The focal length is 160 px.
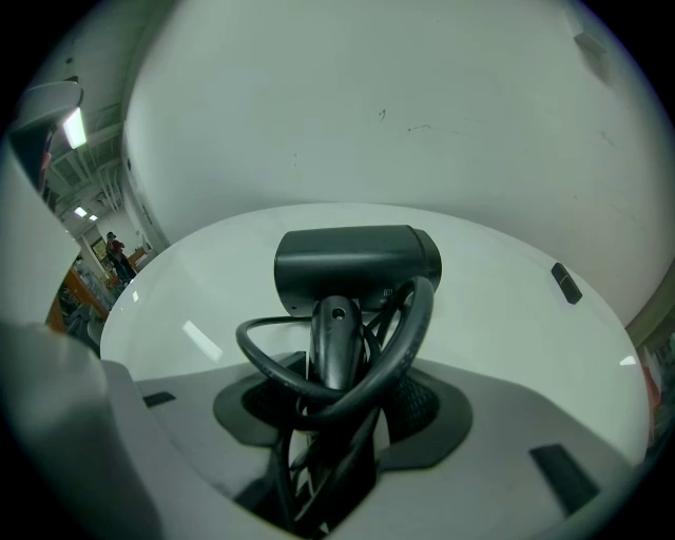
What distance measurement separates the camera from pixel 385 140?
0.288m

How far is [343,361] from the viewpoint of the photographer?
0.084 m

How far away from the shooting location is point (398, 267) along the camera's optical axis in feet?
0.344

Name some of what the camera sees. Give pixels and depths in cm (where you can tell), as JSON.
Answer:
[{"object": "thin handle", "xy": [335, 343], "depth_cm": 8.9}, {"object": "thick black cord", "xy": [401, 339]}]

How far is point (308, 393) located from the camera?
6.0 centimetres

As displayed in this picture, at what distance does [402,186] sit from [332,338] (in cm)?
37.9

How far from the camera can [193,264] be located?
0.311 meters

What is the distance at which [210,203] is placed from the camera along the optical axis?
636mm

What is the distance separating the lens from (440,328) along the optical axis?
0.150 meters

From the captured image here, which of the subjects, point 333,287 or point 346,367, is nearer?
point 346,367

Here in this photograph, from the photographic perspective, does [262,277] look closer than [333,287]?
No

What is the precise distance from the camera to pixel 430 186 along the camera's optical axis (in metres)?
0.310

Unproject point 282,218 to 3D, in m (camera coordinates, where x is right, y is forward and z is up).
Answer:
(-0.151, 0.401, 0.140)

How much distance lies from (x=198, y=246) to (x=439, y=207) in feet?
2.151

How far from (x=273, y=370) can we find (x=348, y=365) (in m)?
0.041

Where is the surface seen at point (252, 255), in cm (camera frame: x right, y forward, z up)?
(-17.3, 29.7, 3.1)

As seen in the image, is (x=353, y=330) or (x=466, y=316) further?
(x=466, y=316)

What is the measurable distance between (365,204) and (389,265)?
34.4cm
